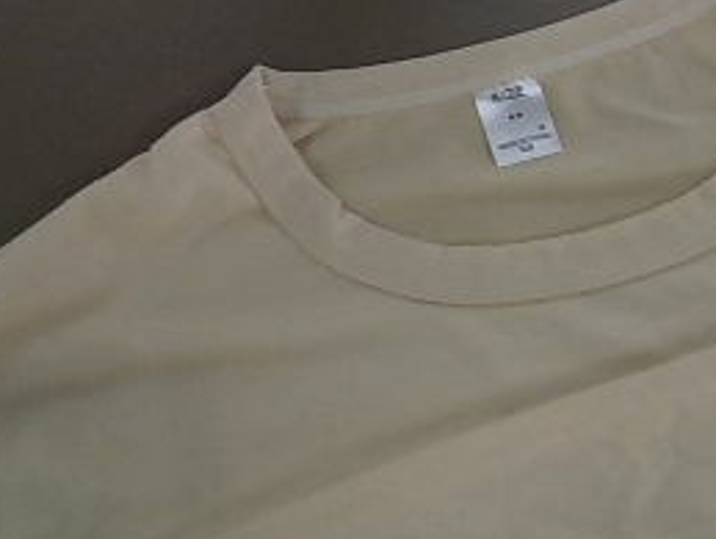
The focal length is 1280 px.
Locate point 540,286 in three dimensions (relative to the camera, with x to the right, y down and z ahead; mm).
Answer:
(53, 4, 384)

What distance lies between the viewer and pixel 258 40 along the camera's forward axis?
1.336ft

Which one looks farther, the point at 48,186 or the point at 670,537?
the point at 48,186

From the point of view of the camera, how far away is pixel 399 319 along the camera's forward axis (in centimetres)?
38.1

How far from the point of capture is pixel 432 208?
39.1cm

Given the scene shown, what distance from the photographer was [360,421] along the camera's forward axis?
373 mm

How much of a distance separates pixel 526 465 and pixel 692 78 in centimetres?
13.0

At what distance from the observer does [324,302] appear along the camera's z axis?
0.38m

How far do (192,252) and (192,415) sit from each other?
4.8 centimetres

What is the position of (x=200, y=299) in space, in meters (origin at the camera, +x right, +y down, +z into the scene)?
(-0.047, 0.009, 0.381)

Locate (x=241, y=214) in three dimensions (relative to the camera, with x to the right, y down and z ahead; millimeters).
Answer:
(-35, -17, 387)

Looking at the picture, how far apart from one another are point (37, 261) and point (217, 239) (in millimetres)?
54

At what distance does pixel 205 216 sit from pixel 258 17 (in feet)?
0.23

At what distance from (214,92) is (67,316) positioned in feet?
0.28

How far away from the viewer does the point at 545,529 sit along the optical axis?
0.36 metres

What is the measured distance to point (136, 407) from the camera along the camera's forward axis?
373 millimetres

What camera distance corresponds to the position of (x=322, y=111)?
0.40 metres

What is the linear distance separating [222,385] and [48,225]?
0.07 meters

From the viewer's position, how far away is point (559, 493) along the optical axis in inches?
14.48

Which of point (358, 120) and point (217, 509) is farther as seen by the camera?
point (358, 120)

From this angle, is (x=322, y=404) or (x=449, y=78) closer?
(x=322, y=404)
